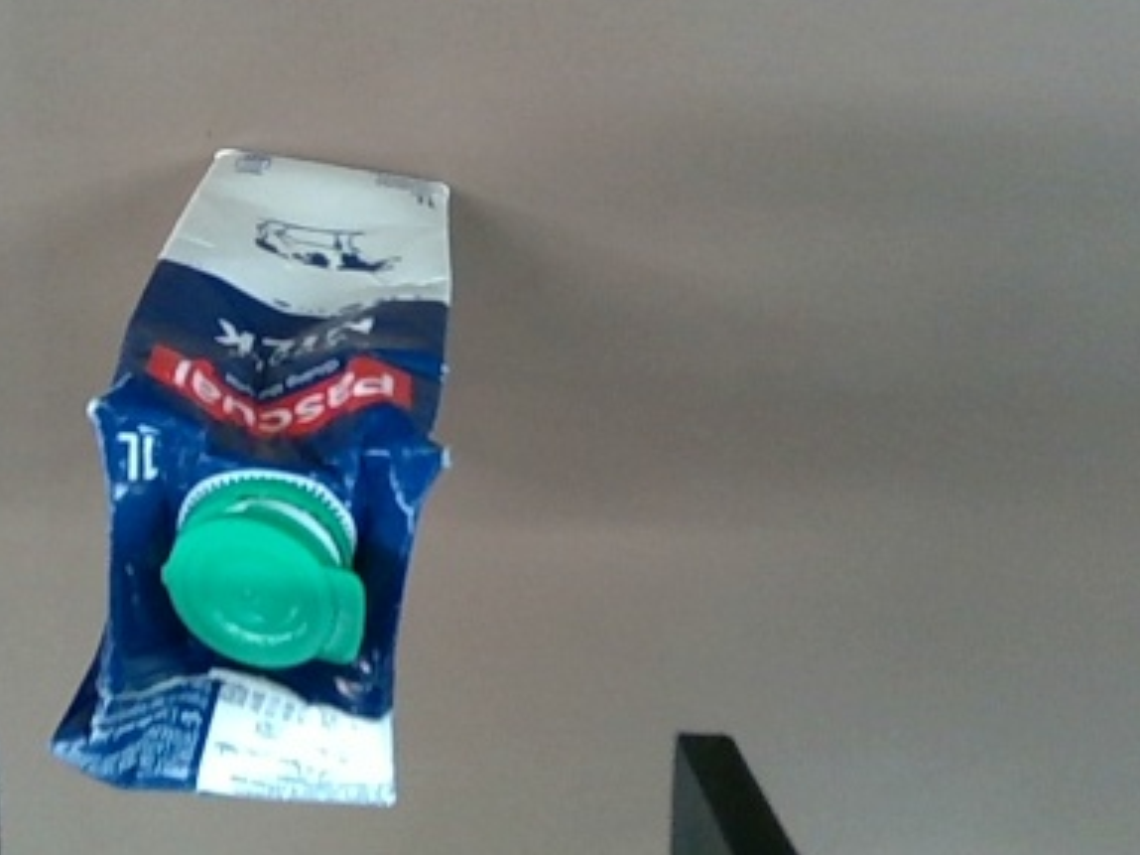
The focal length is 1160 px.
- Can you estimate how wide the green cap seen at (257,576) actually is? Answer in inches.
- Roughly 1.3 in.
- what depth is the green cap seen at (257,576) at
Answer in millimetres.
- The green cap seen at (257,576) sits about 190 mm away.
